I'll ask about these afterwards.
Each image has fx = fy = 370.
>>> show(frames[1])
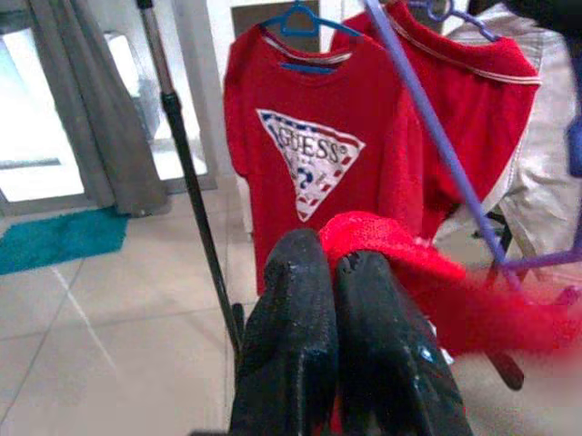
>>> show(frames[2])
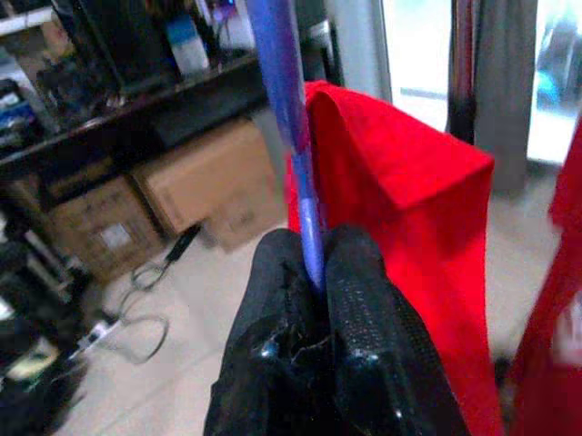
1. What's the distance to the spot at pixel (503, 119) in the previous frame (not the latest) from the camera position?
Roughly 58.0 cm from the viewpoint.
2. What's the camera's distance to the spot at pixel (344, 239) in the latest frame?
8.3 cm from the camera.
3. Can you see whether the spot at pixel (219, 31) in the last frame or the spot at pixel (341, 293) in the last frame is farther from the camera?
Looks like the spot at pixel (219, 31) in the last frame.
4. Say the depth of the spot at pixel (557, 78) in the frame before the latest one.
Depth: 59.9 cm.
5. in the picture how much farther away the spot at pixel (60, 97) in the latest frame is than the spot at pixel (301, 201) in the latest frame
Depth difference is 100.2 cm.
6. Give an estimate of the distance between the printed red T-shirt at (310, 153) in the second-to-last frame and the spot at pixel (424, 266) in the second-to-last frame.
I'd say 54.7 cm.
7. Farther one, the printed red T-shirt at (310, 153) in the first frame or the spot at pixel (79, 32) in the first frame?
The spot at pixel (79, 32) in the first frame, by depth.
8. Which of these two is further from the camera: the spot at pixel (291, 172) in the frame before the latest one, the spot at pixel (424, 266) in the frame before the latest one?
I think the spot at pixel (291, 172) in the frame before the latest one.
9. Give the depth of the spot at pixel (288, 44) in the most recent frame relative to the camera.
The spot at pixel (288, 44) in the most recent frame sits about 6.7 cm away.
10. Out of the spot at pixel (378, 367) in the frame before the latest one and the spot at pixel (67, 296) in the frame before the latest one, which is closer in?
The spot at pixel (378, 367) in the frame before the latest one.
